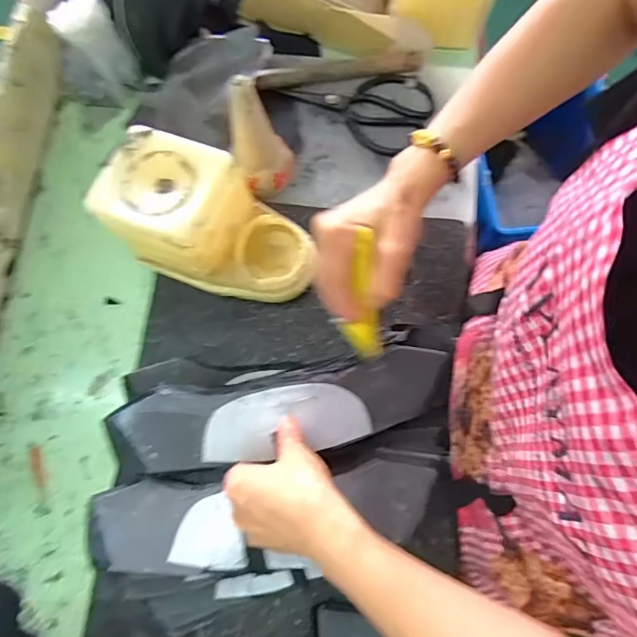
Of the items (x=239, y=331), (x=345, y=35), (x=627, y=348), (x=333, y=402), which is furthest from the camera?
(x=345, y=35)

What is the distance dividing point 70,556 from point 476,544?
15.61 inches

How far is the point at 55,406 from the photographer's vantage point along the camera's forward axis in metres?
0.509

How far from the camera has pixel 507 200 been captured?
1046mm

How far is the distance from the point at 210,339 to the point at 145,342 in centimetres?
7.1

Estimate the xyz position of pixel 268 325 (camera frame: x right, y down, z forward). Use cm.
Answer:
(-5.3, 0.7, 49.1)

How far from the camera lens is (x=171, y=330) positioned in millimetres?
494

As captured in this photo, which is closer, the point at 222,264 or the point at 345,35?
the point at 222,264

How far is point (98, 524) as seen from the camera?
42.0 centimetres

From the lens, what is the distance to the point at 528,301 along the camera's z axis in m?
0.233

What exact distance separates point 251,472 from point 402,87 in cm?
46.3

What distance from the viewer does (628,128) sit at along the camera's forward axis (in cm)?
21.3

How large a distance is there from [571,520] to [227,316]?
0.369 metres

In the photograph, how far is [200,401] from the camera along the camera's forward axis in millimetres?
430

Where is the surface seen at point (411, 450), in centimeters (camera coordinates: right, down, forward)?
(8.6, 12.3, 43.3)

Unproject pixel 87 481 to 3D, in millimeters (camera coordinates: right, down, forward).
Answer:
(-242, 171, 488)

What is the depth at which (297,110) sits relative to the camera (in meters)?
0.555

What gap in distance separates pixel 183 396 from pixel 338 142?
0.334 m

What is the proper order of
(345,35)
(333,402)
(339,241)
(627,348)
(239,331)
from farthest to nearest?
1. (345,35)
2. (239,331)
3. (333,402)
4. (339,241)
5. (627,348)

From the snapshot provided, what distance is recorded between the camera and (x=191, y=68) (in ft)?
1.767

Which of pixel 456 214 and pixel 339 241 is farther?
pixel 456 214

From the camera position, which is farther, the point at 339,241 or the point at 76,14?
the point at 76,14

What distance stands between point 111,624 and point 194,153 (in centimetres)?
42.7
